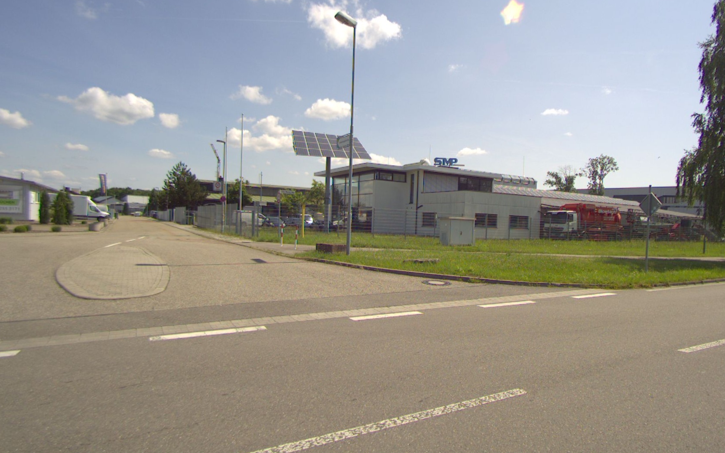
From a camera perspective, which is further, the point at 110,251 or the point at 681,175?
the point at 681,175

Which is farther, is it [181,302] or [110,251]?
[110,251]

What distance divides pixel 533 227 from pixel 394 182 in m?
15.0

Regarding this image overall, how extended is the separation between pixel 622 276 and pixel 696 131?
16286mm

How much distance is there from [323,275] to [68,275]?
581 centimetres

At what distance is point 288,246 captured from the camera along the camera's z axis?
18870 millimetres

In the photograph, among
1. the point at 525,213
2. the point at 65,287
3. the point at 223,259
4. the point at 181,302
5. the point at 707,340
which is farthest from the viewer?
the point at 525,213

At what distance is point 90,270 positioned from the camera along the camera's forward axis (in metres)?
10.7

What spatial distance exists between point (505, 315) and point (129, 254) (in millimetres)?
11974

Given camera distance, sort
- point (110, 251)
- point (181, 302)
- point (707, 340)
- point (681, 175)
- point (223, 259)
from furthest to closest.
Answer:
point (681, 175)
point (110, 251)
point (223, 259)
point (181, 302)
point (707, 340)

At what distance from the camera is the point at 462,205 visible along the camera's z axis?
37798 mm

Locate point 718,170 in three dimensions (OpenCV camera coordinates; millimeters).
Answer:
(19681, -3002, 22694)

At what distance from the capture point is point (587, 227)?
4199 cm

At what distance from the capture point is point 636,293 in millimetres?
10331

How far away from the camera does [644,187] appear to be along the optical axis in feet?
45.3

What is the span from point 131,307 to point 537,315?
23.2 feet

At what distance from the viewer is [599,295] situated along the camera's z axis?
9.87 m

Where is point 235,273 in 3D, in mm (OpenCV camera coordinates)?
(-3217, 1162, 11067)

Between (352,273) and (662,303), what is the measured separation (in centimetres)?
740

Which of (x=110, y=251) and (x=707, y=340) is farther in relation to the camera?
(x=110, y=251)

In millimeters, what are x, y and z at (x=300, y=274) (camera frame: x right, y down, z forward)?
(-1604, 1215, 11297)

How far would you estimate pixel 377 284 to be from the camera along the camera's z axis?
10.3m

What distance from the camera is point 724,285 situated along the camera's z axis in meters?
12.1
